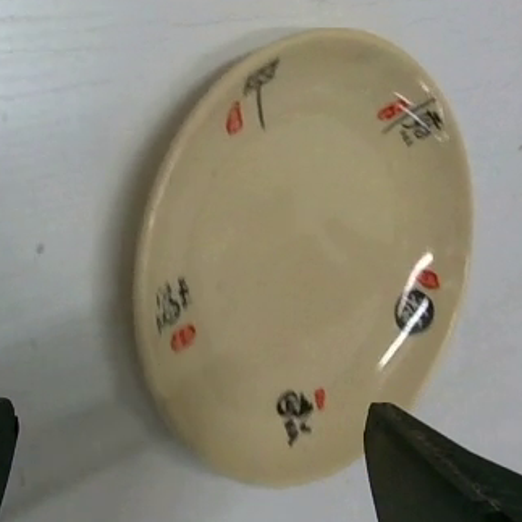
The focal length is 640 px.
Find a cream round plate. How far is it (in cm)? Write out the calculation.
Pixel: (306, 239)
Edge pixels: (239, 479), (366, 34)
Size in the image = sqrt((366 - 239)^2 + (479 - 34)^2) = 463 px
Actual size: about 14.8 cm
Depth = focal length * actual size / size in the image = 640 * 14.8 / 463 = 20.5 cm
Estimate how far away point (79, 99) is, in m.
0.166
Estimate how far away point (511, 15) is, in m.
0.260
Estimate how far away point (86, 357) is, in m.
0.186
